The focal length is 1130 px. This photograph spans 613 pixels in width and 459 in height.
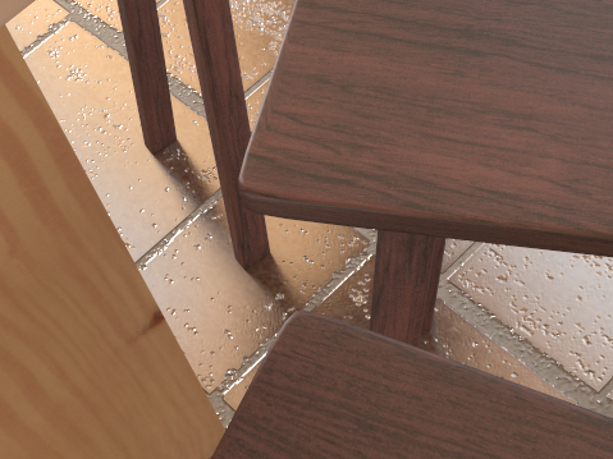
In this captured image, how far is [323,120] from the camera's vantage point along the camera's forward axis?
2.91 ft

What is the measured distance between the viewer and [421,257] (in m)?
1.03

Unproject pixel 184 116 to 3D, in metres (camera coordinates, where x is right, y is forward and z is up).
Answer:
(-0.22, 2.03, 0.20)

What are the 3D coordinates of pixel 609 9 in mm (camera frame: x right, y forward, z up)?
(237, 904, 172)

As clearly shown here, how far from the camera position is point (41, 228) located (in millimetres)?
1110

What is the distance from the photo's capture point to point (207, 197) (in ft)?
6.33

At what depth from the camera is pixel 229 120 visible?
1.60 meters

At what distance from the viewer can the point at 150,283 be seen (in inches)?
73.0

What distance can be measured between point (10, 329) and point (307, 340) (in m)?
0.49

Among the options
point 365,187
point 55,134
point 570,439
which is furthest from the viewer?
point 55,134

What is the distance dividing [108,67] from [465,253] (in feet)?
2.57

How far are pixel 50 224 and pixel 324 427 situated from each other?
1.55 feet

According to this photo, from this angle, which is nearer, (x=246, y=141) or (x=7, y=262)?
(x=7, y=262)

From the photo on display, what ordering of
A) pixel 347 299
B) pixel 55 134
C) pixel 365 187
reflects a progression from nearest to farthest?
pixel 365 187 < pixel 55 134 < pixel 347 299

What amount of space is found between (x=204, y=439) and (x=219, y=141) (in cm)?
43

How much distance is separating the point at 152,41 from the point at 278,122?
94cm

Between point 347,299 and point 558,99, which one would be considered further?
point 347,299

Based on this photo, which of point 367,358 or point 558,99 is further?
point 558,99

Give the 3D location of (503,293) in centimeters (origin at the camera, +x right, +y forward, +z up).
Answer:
(30, 175, -10)

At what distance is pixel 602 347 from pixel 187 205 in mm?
716

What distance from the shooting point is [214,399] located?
67.8 inches

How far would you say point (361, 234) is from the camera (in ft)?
6.05

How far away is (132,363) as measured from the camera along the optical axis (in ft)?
4.49
